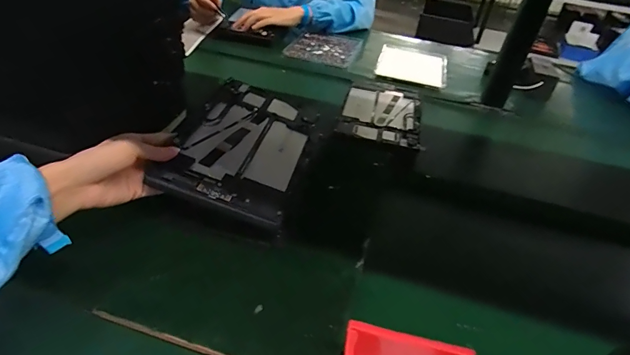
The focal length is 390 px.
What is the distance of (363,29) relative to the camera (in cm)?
118.5

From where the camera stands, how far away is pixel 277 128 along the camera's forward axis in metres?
0.541

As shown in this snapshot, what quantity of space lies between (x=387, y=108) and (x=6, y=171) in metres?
0.611

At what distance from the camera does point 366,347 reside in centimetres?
37.7

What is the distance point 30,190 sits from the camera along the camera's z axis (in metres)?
0.317

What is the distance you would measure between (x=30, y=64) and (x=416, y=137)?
1.870 ft

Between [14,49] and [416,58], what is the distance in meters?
0.872

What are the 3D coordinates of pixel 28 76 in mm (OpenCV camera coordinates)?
(-346, -122, 469)

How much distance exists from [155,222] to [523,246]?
20.96 inches

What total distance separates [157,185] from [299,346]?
220 millimetres

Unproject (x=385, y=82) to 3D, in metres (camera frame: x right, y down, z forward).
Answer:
(0.157, -0.211, 0.865)

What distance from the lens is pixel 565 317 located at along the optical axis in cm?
55.0

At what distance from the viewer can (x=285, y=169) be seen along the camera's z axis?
1.556ft

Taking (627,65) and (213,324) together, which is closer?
(213,324)

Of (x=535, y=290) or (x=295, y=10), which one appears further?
(x=295, y=10)

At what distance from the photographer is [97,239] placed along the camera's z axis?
0.403 m

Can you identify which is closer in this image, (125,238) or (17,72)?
(125,238)

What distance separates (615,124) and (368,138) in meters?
0.697

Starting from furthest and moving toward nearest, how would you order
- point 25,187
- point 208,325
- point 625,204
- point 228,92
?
point 625,204 → point 228,92 → point 208,325 → point 25,187

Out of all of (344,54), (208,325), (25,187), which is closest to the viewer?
(25,187)

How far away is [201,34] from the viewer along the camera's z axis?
3.453ft

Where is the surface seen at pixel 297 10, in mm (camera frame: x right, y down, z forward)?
(-48, -452, 1054)

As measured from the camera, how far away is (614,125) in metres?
0.944
